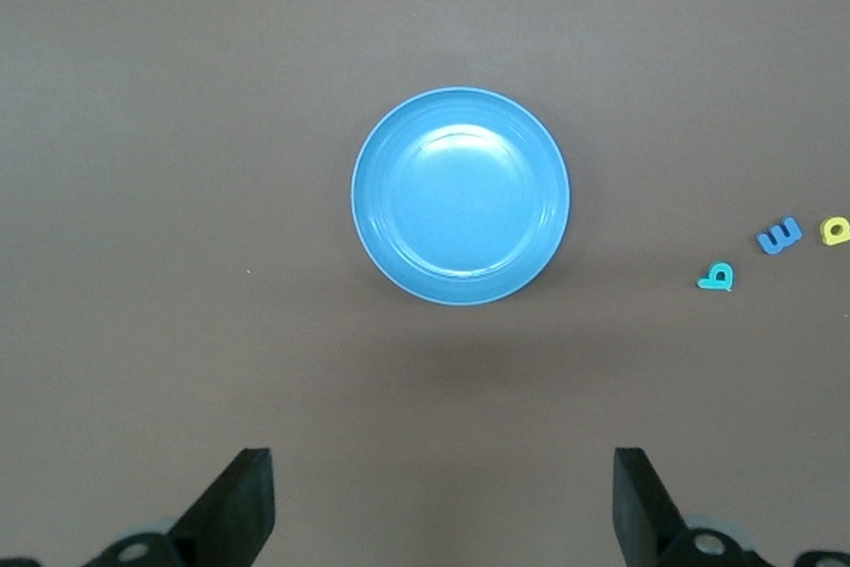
### Could you tell me the width of the blue plate at pixel (458, 184) in m? Leave out the unit.
0.198

### depth from camera for the blue plate at pixel (458, 184)
Measure in m. Leave out the unit.
0.538

